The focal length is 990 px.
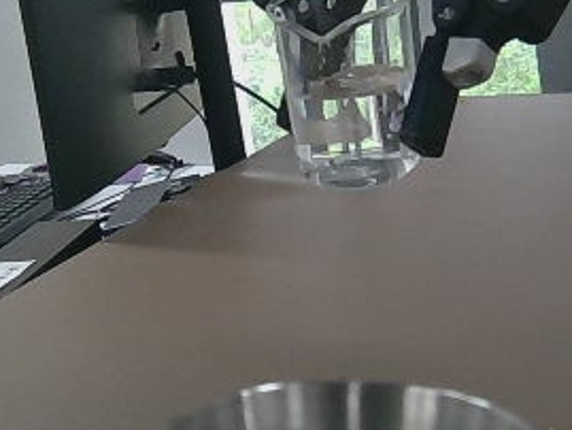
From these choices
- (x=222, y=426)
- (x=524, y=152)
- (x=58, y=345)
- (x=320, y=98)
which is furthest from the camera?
(x=524, y=152)

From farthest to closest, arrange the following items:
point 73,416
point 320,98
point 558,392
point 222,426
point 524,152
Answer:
1. point 524,152
2. point 73,416
3. point 558,392
4. point 320,98
5. point 222,426

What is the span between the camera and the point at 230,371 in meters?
0.64

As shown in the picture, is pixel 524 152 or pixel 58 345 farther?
pixel 524 152

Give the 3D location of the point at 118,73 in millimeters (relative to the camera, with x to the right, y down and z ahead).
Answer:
(-177, -149, 1047)

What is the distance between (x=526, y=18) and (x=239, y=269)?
1.658 ft

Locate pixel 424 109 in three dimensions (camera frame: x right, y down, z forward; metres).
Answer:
(0.047, -0.036, 0.341)

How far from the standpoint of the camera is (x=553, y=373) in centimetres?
58.0

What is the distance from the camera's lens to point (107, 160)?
101.8 centimetres

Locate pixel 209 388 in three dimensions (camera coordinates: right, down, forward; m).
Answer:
(-0.048, 0.109, 0.616)

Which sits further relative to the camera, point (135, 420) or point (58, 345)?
point (58, 345)

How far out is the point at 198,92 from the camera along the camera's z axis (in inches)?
50.13

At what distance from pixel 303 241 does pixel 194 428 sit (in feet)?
2.33

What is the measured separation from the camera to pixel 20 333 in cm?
74.5

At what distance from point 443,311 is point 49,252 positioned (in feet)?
1.67

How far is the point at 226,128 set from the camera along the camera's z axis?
1.16 m

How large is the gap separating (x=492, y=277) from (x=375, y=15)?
1.408 feet

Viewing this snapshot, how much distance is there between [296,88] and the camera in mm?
353

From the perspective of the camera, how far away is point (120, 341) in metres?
0.70

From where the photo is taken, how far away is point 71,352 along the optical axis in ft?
2.29

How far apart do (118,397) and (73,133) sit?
0.39 meters

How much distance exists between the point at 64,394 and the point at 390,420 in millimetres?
511

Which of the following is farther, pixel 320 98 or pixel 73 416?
pixel 73 416
